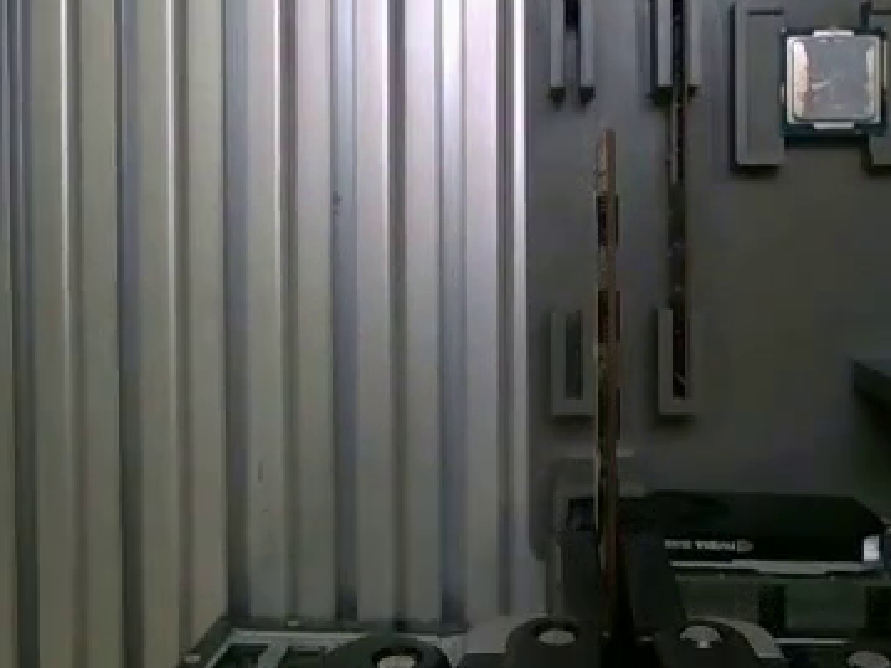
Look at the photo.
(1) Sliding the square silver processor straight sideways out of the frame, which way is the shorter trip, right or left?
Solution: right
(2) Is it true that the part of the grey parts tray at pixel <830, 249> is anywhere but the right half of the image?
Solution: no
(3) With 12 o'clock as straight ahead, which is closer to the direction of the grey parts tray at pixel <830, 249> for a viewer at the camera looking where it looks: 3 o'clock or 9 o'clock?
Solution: 3 o'clock
